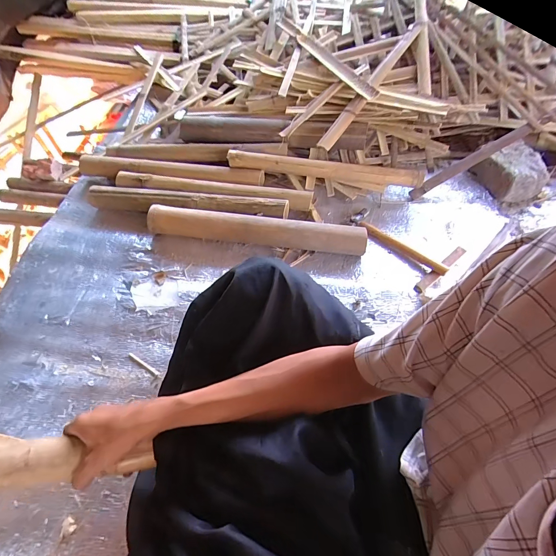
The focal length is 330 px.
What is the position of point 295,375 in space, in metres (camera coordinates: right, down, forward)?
(0.022, 0.125, 0.424)

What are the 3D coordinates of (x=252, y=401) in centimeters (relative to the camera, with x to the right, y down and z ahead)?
(-3.3, 15.9, 42.5)

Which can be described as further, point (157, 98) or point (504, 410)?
point (157, 98)

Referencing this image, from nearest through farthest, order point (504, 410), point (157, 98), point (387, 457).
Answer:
point (504, 410) → point (387, 457) → point (157, 98)

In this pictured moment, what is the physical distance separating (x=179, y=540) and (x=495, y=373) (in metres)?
0.37

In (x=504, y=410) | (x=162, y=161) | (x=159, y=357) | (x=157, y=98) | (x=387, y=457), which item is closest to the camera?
(x=504, y=410)

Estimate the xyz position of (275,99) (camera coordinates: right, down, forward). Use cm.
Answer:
(-0.9, -52.7, 96.0)

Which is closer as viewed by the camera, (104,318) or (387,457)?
(387,457)

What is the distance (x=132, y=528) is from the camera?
45.7 cm

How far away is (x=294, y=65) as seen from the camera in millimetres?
957

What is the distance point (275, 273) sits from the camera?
1.656 feet

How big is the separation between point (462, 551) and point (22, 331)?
792 millimetres

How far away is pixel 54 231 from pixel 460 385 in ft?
3.02

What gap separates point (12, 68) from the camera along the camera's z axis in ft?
4.13

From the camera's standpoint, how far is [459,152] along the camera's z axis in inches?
43.40

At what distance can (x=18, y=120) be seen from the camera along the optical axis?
1356mm

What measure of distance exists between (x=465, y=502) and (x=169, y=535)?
1.046 ft

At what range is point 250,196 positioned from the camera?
82.0 centimetres

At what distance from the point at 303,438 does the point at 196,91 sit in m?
1.07

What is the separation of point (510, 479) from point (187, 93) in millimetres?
1207

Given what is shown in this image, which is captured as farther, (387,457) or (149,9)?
(149,9)

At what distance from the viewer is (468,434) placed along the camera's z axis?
0.32 m

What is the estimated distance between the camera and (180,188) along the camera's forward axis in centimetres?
84.1
